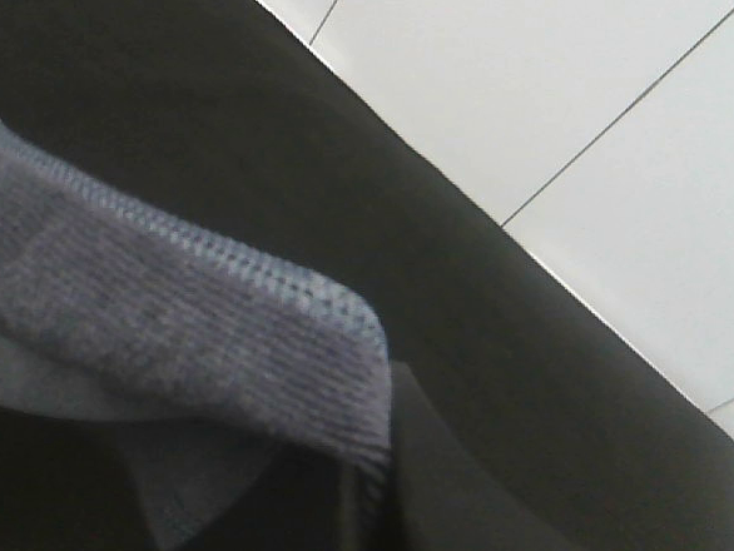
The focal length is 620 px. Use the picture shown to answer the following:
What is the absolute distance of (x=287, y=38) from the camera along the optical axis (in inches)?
33.28

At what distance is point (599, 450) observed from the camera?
685 mm

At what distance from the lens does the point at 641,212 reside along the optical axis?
0.781 metres

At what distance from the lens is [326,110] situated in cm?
78.9

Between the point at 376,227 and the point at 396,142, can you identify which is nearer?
the point at 376,227

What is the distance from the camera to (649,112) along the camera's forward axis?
28.40 inches

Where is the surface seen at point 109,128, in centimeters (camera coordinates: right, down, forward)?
(-23.3, -13.3, 56.4)

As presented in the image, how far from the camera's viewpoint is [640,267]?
0.815 meters

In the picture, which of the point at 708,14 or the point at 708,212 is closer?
the point at 708,14

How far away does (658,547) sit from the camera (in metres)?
0.642

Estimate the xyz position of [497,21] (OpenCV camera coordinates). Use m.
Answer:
(0.158, -0.307, 0.748)

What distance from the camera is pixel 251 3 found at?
84.7 centimetres

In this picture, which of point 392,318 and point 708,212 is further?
point 708,212

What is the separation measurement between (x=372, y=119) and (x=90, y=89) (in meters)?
0.376

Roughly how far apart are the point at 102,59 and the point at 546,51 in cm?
49.5

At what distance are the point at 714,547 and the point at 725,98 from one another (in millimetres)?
486

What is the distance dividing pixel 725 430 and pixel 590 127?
1.502 ft

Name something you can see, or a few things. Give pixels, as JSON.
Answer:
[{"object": "towel", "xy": [153, 319]}]
